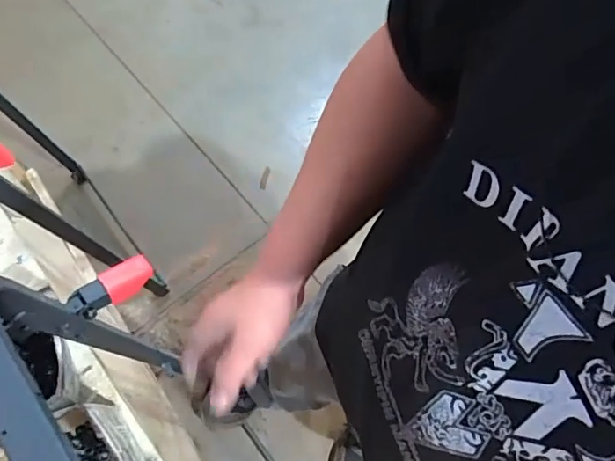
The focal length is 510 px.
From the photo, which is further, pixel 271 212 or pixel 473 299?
pixel 271 212

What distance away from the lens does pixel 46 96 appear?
1.727 m

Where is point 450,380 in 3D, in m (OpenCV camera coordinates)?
(0.083, 0.088, 0.306)

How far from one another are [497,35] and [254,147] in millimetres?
1504

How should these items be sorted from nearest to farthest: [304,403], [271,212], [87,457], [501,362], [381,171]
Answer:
[501,362] < [381,171] < [87,457] < [304,403] < [271,212]

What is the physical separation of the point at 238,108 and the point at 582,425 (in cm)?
180.9

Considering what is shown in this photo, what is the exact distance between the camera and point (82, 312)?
0.503 metres

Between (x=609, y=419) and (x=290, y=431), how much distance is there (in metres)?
1.182

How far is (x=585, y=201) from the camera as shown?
0.226 meters

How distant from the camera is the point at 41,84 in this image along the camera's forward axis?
176.9 centimetres

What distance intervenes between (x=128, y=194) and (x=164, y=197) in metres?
0.107

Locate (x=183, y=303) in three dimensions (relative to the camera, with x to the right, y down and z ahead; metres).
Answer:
(-0.354, 0.207, 1.433)

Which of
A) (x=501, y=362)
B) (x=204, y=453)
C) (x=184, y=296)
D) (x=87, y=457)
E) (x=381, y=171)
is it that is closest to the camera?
(x=501, y=362)

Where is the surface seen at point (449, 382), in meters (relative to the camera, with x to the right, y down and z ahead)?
(0.083, 0.089, 0.307)

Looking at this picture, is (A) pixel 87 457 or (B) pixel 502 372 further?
(A) pixel 87 457

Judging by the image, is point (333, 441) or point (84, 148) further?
point (84, 148)

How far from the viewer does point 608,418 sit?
24.5 centimetres

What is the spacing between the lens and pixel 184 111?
6.147 feet

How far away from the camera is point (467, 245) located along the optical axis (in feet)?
0.962

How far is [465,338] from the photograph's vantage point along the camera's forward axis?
0.292 metres

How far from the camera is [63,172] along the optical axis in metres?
1.663

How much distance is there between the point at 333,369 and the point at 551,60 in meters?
0.491

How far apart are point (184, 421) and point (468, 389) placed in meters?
1.093
